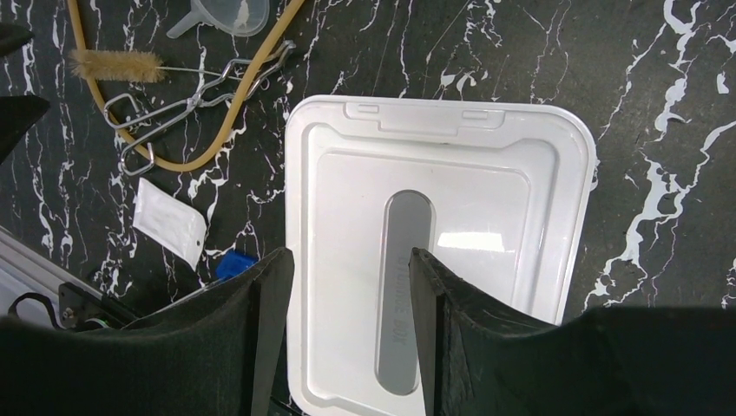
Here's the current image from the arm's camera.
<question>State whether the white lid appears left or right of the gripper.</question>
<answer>right</answer>
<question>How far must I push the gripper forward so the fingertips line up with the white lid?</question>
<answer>9.5 cm</answer>
